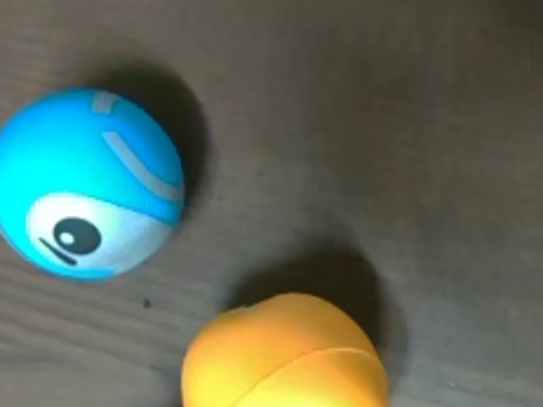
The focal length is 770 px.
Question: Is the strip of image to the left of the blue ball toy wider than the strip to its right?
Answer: No.

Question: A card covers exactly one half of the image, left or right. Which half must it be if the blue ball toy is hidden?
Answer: Left.

